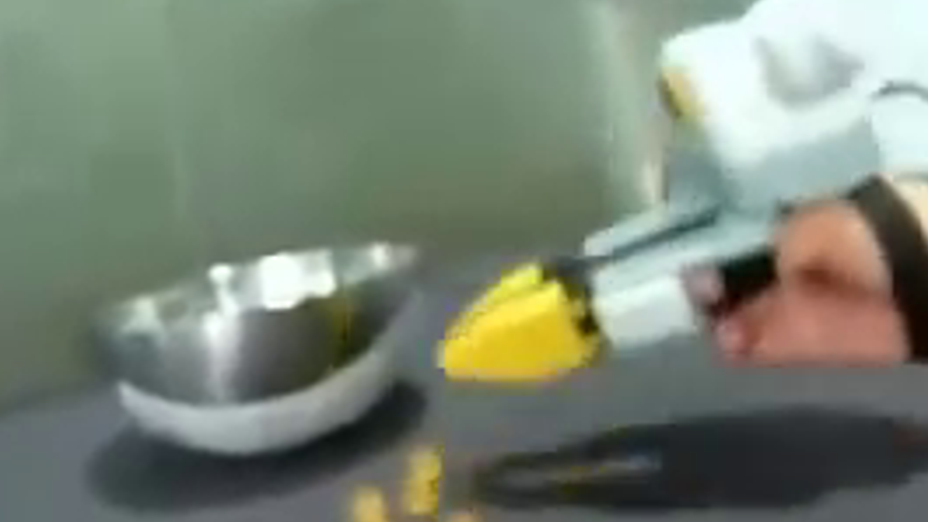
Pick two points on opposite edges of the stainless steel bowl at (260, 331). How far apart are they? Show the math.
Actual size: about 15.1 cm
Opposite edges: (104, 360), (406, 300)
Size in the image = sqrt((406 - 104)^2 + (360 - 300)^2) = 308 px
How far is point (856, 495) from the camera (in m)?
0.247
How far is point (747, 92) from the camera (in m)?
0.223
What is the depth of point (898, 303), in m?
0.233
